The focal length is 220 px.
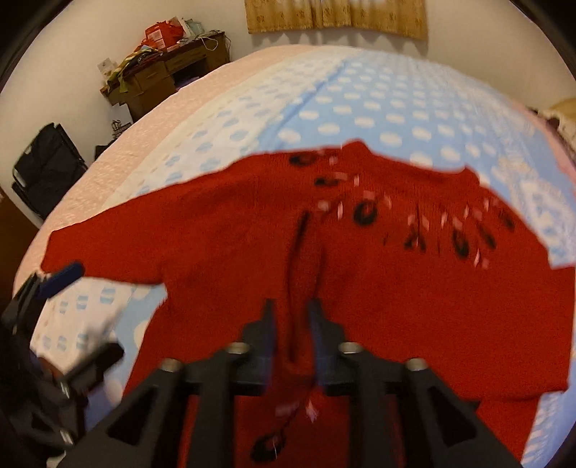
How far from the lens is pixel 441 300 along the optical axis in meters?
0.133

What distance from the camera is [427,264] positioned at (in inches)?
5.93

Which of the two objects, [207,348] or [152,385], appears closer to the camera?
[152,385]

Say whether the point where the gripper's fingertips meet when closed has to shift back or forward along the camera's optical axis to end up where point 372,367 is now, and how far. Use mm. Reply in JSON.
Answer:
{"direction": "back", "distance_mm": 63}

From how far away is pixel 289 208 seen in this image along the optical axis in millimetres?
194

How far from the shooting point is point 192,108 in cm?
41.4

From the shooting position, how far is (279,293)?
0.499 feet

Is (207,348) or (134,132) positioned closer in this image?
(207,348)

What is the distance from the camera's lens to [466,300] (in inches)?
5.04

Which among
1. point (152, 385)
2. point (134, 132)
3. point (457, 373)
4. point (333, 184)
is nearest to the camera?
point (152, 385)

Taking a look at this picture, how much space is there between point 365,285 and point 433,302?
0.179ft

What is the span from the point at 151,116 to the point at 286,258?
643 millimetres

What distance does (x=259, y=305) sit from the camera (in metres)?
0.151

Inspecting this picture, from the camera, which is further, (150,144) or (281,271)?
(150,144)

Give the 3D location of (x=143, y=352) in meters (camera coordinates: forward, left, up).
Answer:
(0.141, 0.126, -0.087)

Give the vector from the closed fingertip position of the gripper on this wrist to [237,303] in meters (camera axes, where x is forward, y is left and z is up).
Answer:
(0.026, 0.041, -0.003)

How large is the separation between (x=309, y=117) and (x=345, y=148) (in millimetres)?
112

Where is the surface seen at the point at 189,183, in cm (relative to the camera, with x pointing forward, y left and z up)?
(24.7, 12.7, 8.2)

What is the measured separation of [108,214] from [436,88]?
0.746 metres

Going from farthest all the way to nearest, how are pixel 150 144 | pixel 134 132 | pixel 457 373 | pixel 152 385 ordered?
pixel 134 132, pixel 150 144, pixel 457 373, pixel 152 385

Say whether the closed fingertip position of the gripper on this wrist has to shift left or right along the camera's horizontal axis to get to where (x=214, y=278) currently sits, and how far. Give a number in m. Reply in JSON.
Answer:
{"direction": "left", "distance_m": 0.063}

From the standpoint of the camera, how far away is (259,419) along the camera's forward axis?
0.372 feet

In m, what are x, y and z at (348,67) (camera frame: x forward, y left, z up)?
(0.435, -0.151, 0.491)

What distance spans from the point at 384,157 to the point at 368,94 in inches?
8.73

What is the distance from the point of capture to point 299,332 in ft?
0.452

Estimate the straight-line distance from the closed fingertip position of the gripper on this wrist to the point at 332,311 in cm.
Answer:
3.0

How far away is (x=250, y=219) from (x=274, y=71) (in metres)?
0.542
